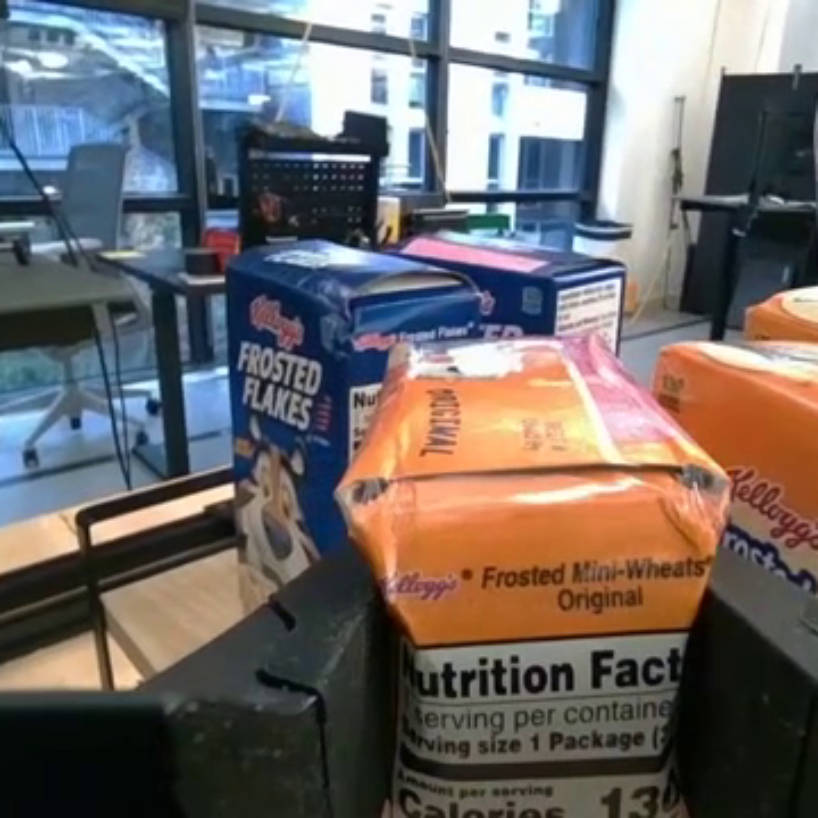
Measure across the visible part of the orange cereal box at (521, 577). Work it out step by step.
True size ≈ 3.4 cm
Opposite edges: (379, 581), (706, 574)
Size in the image = √((706 - 379)² + (581 - 574)²) = 327 px
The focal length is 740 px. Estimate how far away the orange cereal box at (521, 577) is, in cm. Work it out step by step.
Depth = focal length · true size / size in the image = 740 · 3.4 / 327 = 7.7 cm
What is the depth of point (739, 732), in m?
0.07
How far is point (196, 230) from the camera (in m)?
3.50
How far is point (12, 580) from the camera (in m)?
0.49
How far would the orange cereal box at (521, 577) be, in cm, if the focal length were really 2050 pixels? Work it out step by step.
Depth = focal length · true size / size in the image = 2050 · 3.4 / 327 = 21.3 cm
